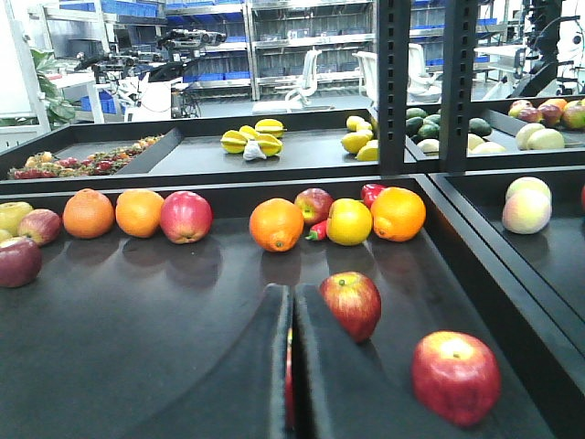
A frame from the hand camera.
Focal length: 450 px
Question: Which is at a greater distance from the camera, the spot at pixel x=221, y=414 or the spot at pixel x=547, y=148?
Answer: The spot at pixel x=547, y=148

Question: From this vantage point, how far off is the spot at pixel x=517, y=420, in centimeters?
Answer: 42.5 cm

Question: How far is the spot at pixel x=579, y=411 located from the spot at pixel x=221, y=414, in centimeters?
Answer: 41.6 cm

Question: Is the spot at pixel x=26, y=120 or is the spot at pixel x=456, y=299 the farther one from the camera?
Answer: The spot at pixel x=26, y=120

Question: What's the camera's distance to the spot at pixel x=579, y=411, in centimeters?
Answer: 37.0 cm

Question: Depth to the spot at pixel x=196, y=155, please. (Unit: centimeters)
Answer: 146.8 cm

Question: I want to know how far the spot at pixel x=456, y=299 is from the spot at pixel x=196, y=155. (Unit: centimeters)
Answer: 104.4 cm

